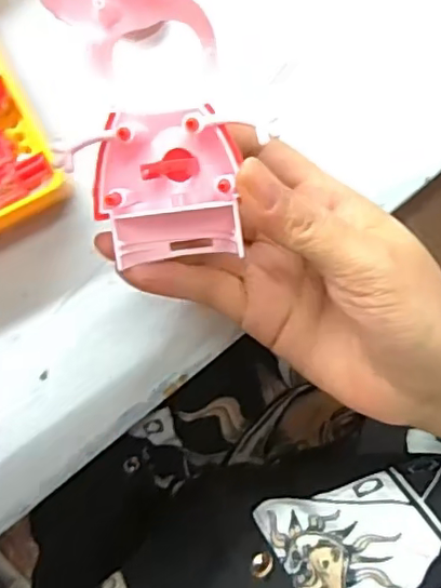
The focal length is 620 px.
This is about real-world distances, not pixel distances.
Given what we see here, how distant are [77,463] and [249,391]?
13.7cm

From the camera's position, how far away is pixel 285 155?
0.771ft

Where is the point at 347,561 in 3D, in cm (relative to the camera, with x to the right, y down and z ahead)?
(4.9, 10.1, 25.2)

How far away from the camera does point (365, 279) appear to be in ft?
0.682

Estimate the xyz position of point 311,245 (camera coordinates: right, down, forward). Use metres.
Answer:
(0.031, -0.017, 0.205)

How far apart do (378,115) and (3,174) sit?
17.8 centimetres

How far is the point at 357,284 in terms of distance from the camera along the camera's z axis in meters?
0.209

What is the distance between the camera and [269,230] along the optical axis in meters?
0.202

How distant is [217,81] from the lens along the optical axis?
0.926ft

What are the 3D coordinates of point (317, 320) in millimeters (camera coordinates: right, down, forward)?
(38, 9, 245)

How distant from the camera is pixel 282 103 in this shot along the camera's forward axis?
291 millimetres

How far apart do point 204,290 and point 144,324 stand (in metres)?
0.059

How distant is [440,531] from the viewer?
25.0 cm

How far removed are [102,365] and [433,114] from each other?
19.9 cm

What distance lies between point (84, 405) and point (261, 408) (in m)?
0.141

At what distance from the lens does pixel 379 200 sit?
290 millimetres

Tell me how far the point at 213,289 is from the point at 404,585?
12.4 centimetres

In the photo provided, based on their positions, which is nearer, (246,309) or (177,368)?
(246,309)

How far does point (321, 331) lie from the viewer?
0.245 metres
